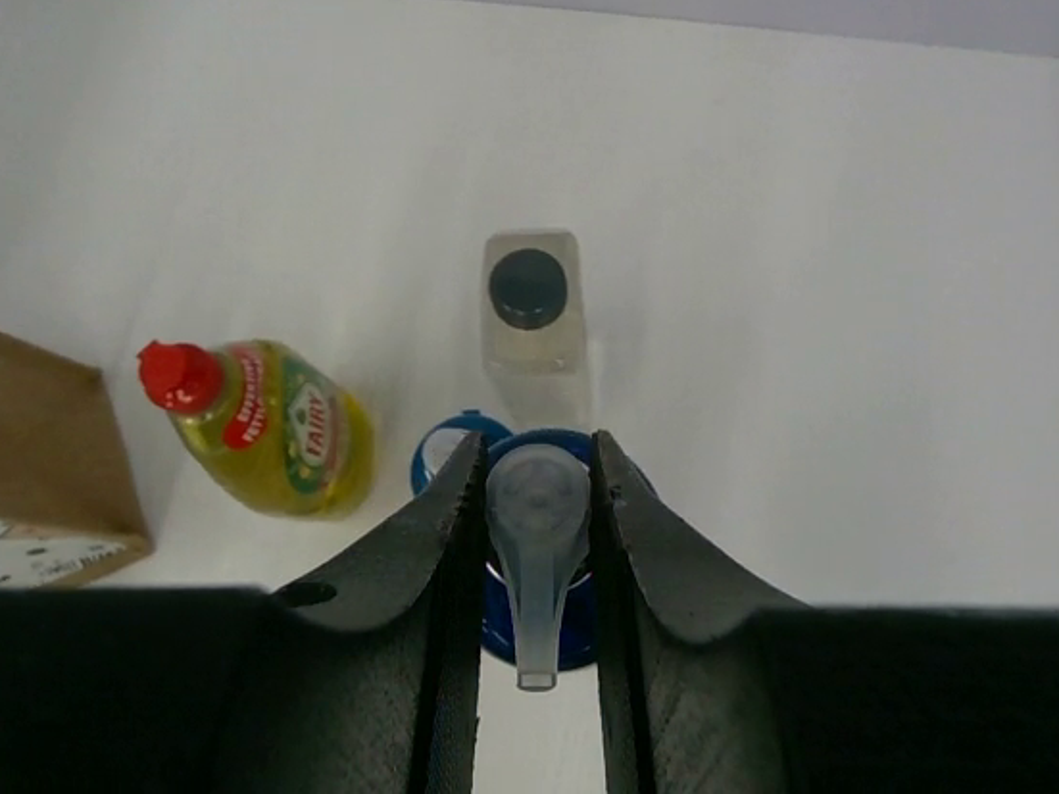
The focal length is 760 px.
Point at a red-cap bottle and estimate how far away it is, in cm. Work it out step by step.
Position in the image: (181, 375)
Edge pixels: (176, 412), (183, 345)
Span in the image = √((183 − 176)² + (412 − 345)²) = 67 px
Actual span ≈ 2.9 cm
Depth = focal length × actual span ÷ span in the image = 760 × 2.9 ÷ 67 = 32.9 cm
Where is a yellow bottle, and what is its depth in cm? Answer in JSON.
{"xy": [283, 439], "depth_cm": 37.6}
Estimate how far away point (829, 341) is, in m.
0.50
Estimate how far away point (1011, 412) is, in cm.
48.0
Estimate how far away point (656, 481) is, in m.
0.48
